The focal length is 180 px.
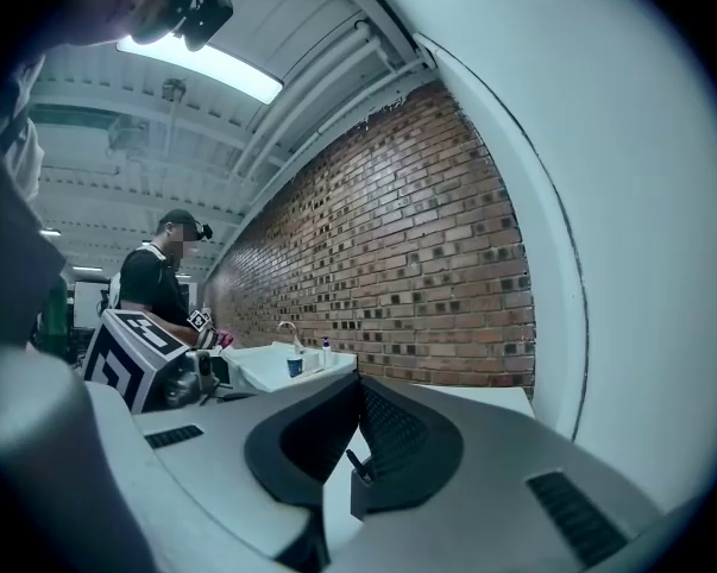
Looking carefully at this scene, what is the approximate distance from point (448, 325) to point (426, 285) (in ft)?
0.637

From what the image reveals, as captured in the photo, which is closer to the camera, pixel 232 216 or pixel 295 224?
pixel 295 224

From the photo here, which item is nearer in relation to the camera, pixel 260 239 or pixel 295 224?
pixel 295 224

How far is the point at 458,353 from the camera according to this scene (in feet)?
2.108

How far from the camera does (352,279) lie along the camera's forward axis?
40.16 inches

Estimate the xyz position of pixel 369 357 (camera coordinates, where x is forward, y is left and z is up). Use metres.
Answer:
(0.913, -0.055, -0.376)

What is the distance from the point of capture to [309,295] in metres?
1.267

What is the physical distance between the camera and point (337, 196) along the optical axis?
1.160 meters

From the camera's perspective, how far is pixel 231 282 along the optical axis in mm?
2761

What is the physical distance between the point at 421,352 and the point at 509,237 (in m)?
0.602

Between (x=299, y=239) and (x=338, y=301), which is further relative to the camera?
(x=299, y=239)

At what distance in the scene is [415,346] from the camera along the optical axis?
2.502 ft

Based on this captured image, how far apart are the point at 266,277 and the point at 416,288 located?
5.127ft

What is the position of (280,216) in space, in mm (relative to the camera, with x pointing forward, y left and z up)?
(1686, 798, 704)

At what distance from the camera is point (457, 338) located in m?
0.653

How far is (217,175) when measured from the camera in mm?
1670

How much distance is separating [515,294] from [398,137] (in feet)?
3.406
